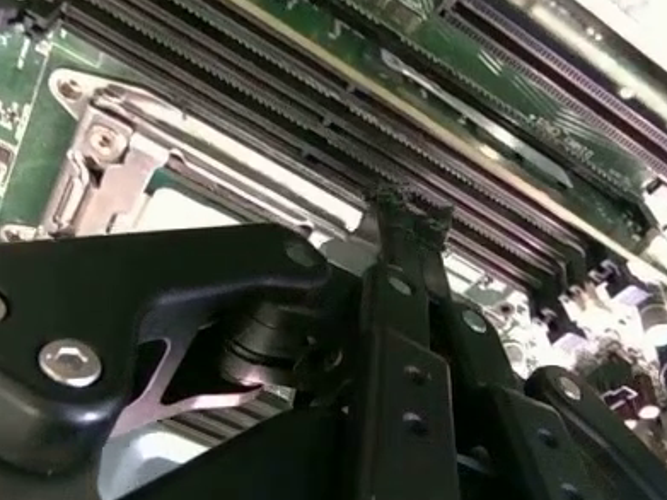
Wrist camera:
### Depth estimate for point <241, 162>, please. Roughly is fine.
17 centimeters

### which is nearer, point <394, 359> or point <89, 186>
point <394, 359>

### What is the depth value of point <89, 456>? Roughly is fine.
7 centimeters

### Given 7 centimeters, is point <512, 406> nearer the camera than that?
no

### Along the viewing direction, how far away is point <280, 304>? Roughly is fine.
11 centimeters

